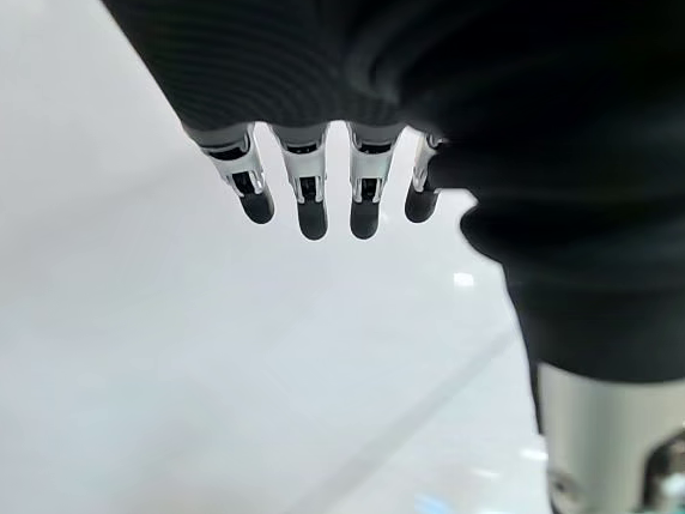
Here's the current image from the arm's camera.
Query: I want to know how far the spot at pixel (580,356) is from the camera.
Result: 70 mm
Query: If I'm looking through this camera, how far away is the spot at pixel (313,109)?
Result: 91 mm
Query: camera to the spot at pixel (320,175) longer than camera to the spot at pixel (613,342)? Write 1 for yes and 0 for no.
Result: 1
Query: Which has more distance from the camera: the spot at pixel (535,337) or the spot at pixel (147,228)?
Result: The spot at pixel (147,228)
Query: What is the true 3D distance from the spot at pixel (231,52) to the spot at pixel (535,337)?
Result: 82 mm
